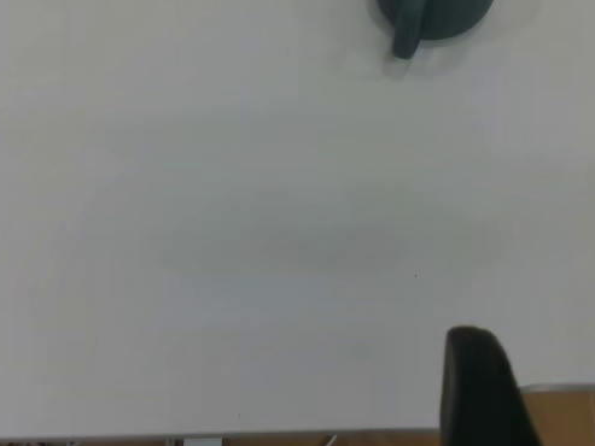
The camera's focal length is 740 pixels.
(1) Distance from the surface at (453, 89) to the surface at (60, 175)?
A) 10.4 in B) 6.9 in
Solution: A)
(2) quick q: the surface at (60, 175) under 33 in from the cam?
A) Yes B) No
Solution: A)
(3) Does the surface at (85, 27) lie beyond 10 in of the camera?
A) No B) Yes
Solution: B)
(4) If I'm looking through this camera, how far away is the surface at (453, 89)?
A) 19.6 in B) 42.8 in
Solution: A)
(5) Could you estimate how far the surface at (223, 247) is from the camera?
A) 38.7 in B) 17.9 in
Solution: B)
